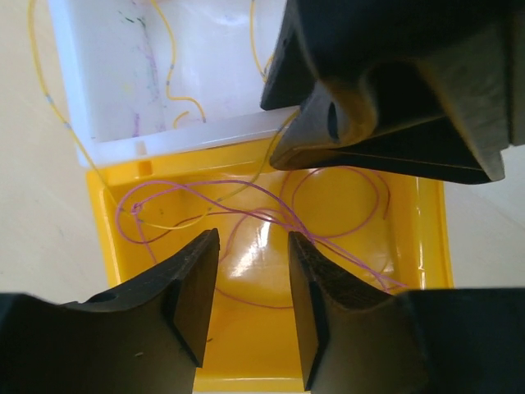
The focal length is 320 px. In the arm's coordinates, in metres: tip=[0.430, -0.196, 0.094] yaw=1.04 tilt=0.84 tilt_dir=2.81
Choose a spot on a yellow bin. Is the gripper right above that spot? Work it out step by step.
Yellow bin: pixel (252, 356)
Spot straight below the gripper: (279, 218)
Gap right in the picture ~ -0.004 m
Gap up in the picture ~ -0.068 m
Picture right, in the arm's axes = (cos(yaw), sin(yaw)) = (cos(1.04), sin(1.04)) = (0.506, 0.862)
Picture up, in the arm's axes = (-sin(yaw), cos(yaw)) = (-0.862, 0.506)
Move = gap right * picture right + gap up * picture up = -0.004 * (0.506, 0.862) + (-0.068) * (-0.862, 0.506) = (0.057, -0.038) m
New position = tip + move = (0.430, -0.196) + (0.057, -0.038) = (0.487, -0.234) m
Length of the move = sqrt(0.057**2 + (-0.038)**2) = 0.069 m
Lined up (within 0.02 m)? 0.069 >= 0.02, so no
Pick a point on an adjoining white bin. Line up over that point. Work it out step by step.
Adjoining white bin: pixel (113, 44)
Spot straight below the gripper: (279, 218)
Gap right in the picture ~ -0.087 m
Gap up in the picture ~ 0.104 m
Picture right, in the arm's axes = (cos(yaw), sin(yaw)) = (cos(1.04), sin(1.04)) = (0.506, 0.862)
Picture up, in the arm's axes = (-sin(yaw), cos(yaw)) = (-0.862, 0.506)
Move = gap right * picture right + gap up * picture up = -0.087 * (0.506, 0.862) + 0.104 * (-0.862, 0.506) = (-0.134, -0.022) m
New position = tip + move = (0.430, -0.196) + (-0.134, -0.022) = (0.296, -0.218) m
Length of the move = sqrt((-0.134)**2 + (-0.022)**2) = 0.136 m
Lined up before moving (within 0.02 m)? 0.136 >= 0.02, so no
